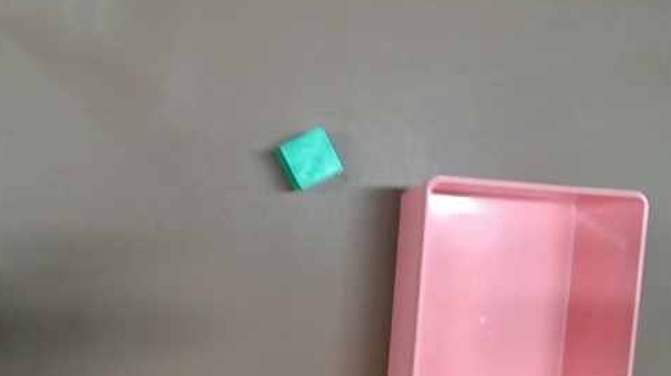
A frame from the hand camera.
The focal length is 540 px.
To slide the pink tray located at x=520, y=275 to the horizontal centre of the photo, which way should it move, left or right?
left
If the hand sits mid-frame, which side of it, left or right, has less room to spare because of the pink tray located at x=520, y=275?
right
